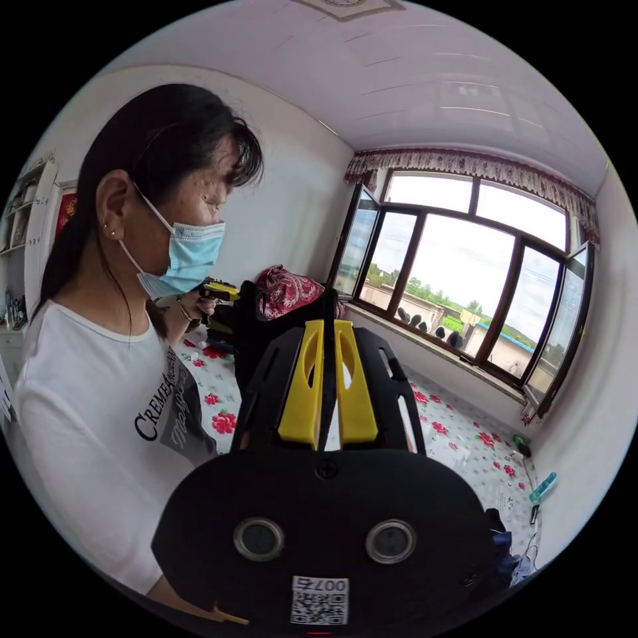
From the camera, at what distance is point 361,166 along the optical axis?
2.02 m

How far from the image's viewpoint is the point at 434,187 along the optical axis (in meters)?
1.90

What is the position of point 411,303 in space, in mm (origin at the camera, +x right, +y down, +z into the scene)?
(1248, -301, 2375)

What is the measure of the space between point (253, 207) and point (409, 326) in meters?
2.41

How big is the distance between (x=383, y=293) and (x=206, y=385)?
247.6 cm

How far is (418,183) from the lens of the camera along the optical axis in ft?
6.66

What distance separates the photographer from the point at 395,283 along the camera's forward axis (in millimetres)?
2522

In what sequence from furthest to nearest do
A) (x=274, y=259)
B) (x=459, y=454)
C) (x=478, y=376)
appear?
(x=274, y=259)
(x=478, y=376)
(x=459, y=454)

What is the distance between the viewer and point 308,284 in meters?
2.27

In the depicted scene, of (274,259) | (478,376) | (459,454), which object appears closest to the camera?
(459,454)

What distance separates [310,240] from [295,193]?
2.196ft

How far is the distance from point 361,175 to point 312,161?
0.73 metres

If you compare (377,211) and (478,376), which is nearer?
(478,376)

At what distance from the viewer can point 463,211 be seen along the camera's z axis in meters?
1.72

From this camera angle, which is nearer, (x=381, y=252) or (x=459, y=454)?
(x=459, y=454)

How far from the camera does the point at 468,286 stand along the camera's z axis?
184.4cm

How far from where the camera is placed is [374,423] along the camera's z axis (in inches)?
2.45

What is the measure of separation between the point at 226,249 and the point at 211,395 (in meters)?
1.50

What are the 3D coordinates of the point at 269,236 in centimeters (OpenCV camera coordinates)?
(-59.6, -105.2, 203.5)

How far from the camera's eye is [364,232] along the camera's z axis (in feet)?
7.92

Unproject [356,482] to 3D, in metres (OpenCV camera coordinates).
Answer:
(0.010, 0.043, 0.041)

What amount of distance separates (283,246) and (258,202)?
0.64 m
